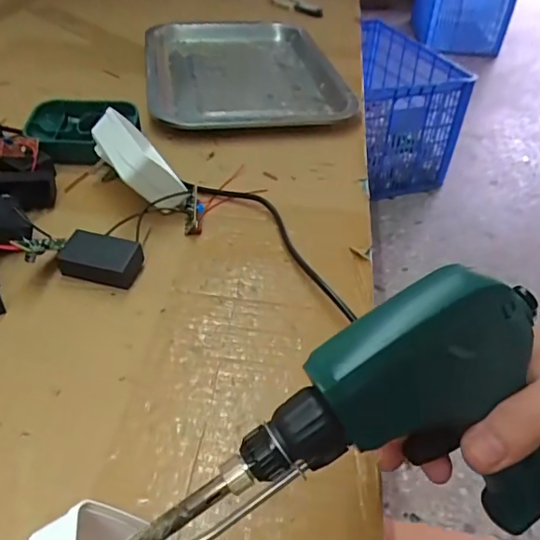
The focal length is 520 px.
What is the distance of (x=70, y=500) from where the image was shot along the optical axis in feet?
0.771

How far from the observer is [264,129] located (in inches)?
19.49

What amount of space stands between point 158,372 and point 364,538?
13.5 centimetres

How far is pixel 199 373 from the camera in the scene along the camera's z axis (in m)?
0.290

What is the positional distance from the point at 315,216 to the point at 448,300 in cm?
22.7

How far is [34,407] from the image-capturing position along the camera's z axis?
0.893 ft

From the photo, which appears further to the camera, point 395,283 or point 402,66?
point 402,66

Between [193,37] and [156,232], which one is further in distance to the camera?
[193,37]

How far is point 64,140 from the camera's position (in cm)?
45.1

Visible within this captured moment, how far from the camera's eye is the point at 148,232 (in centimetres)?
38.7

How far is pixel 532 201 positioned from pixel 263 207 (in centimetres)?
198.6

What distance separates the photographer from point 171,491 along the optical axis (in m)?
0.241

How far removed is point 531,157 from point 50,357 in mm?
2532

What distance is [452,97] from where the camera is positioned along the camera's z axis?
1.918 metres

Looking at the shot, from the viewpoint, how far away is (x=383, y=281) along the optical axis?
1.619m

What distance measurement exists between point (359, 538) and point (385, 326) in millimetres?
103

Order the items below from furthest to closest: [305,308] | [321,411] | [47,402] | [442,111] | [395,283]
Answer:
[442,111] → [395,283] → [305,308] → [47,402] → [321,411]

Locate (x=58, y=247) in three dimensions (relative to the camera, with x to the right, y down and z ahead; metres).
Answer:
(-0.140, -0.015, 0.345)

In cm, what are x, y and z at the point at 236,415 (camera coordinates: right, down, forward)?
(-1.8, 7.6, 27.2)

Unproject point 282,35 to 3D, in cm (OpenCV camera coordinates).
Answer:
(1.8, -32.6, 72.7)

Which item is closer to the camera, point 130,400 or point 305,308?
point 130,400

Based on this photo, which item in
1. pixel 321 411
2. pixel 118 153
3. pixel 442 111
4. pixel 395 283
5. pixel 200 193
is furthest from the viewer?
pixel 442 111

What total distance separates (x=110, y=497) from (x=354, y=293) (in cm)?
19.8
